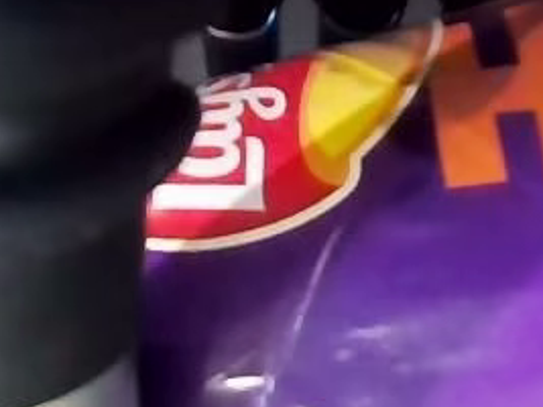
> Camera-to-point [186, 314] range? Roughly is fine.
82 millimetres.
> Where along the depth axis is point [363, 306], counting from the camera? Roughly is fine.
77 millimetres.
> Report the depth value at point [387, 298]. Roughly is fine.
77 millimetres.
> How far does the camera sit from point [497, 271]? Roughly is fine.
75 millimetres.
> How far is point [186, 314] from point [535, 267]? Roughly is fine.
44 millimetres.
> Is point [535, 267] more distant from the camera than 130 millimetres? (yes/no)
No.
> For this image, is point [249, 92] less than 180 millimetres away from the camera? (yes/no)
Yes.
